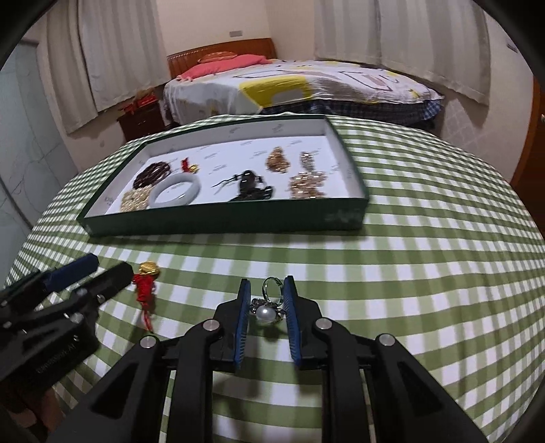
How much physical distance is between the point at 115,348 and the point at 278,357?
0.129 meters

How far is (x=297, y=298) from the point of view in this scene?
0.098 metres

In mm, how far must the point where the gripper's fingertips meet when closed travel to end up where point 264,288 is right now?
14

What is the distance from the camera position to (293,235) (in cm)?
17.4

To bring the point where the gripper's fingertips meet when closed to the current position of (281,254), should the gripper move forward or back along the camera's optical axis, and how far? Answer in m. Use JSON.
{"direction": "forward", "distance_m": 0.034}

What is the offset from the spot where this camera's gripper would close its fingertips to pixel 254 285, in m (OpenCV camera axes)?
(-0.010, 0.001, 0.018)

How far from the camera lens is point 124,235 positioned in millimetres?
202

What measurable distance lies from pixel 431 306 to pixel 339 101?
0.704 m

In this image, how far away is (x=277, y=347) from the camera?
4.55 inches

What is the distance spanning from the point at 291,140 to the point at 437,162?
246 mm

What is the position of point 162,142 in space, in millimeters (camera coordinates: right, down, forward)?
(-190, -168, 324)

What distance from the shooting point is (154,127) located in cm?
173.6

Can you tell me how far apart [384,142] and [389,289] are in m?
0.263

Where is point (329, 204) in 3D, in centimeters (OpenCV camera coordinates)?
(4.6, -2.1, 14.8)

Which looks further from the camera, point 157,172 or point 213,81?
point 213,81

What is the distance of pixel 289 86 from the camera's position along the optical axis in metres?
0.485

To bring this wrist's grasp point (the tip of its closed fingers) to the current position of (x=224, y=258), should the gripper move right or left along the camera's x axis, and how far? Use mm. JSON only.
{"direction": "left", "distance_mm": 35}

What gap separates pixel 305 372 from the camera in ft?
0.336

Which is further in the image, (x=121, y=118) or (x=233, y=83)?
(x=121, y=118)

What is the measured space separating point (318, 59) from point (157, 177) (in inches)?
87.24

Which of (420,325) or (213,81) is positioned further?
(213,81)

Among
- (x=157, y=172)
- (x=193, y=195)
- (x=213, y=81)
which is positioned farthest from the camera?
(x=213, y=81)

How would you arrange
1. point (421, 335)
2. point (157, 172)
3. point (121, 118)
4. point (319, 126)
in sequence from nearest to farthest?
point (421, 335) < point (157, 172) < point (319, 126) < point (121, 118)

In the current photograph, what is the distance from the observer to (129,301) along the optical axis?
145mm

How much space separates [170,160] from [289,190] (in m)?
0.223

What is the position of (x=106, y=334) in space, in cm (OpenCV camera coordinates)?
(-13.7, 8.7, 12.4)

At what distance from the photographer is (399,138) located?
0.948ft
